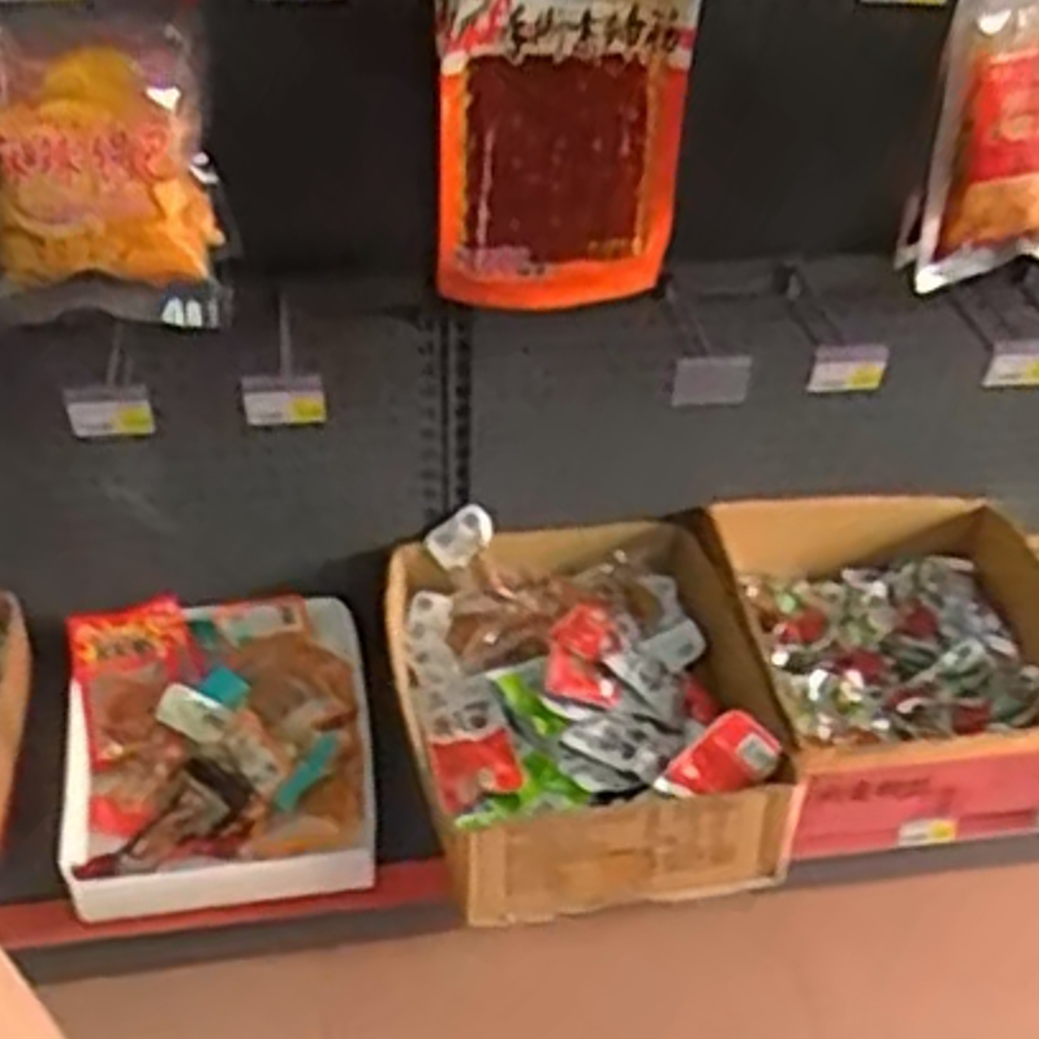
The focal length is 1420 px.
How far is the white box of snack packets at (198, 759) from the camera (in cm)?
138.1
